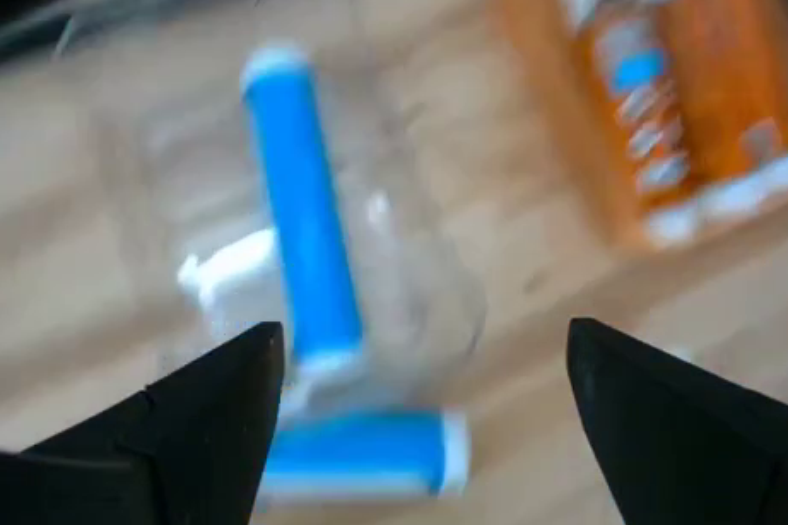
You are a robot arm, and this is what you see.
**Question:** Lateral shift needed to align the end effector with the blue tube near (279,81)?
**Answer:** Roughly 7.9 centimetres left.

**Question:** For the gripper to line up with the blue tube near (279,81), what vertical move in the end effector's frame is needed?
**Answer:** Should be 3.6 centimetres up.

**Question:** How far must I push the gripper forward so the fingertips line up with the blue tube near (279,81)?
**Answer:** Approximately 28.9 centimetres.

